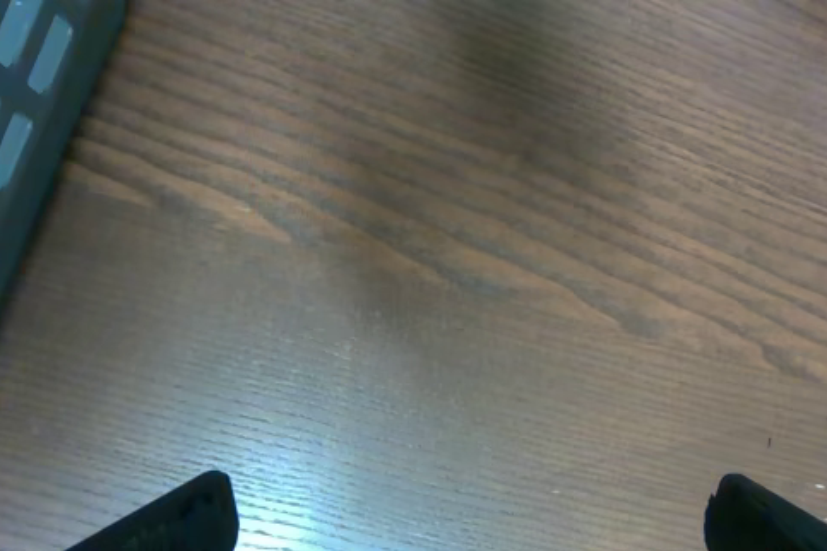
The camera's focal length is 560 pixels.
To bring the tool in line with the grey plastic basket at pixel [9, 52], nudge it left.
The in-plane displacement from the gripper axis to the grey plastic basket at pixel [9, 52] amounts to 14 cm left and 7 cm up.
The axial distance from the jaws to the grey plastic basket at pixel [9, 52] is 11 cm.
